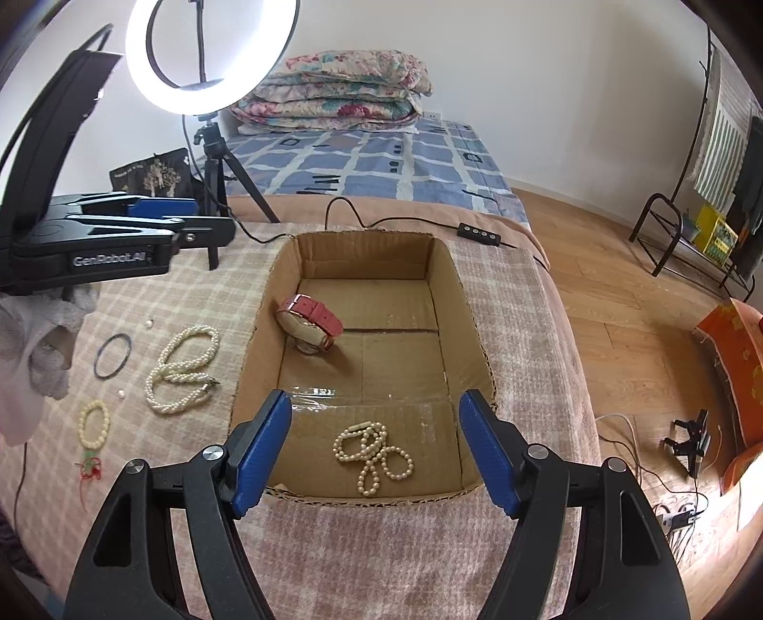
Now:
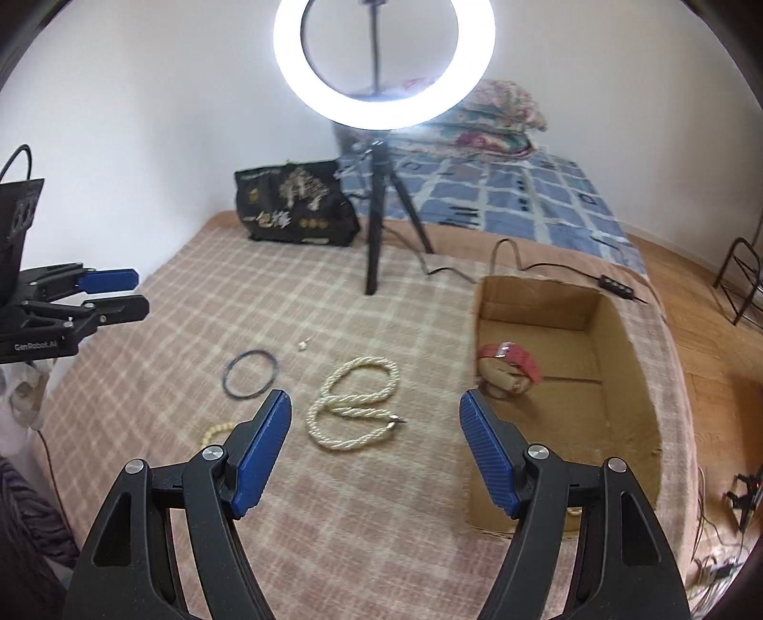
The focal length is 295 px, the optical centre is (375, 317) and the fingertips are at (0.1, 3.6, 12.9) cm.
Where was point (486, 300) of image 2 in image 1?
[305, 258]
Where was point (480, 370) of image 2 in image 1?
[284, 326]
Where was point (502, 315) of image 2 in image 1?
[328, 272]
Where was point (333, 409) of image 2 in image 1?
[165, 377]
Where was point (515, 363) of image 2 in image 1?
[302, 315]
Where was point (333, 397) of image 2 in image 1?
[164, 366]
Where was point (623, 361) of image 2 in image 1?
[455, 305]
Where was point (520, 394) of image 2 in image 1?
[329, 348]
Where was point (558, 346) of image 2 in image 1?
[388, 297]
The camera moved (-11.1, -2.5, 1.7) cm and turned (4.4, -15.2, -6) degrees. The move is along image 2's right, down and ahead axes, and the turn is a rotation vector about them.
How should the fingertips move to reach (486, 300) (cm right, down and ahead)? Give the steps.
Same point in image 1: (305, 258)
Lens distortion: too large to triangulate
Estimated depth ≈ 31.8 cm
Right of the camera ≈ 12.6 cm
Down from the camera ≈ -1.9 cm
Offset = (right, down, depth) − fingertips = (12.6, -1.9, 31.8) − (0.1, 3.6, 12.9) = (12.5, -5.5, 18.9) cm
Between the fingers? no
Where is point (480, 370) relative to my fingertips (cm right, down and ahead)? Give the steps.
Same point in image 1: (284, 326)
Lens distortion: too large to triangulate
Estimated depth ≈ 26.3 cm
Right of the camera ≈ 10.0 cm
Down from the camera ≈ 5.1 cm
Offset = (right, down, depth) − fingertips = (10.0, 5.1, 26.3) − (0.1, 3.6, 12.9) = (9.9, 1.5, 13.4) cm
Between the fingers? no
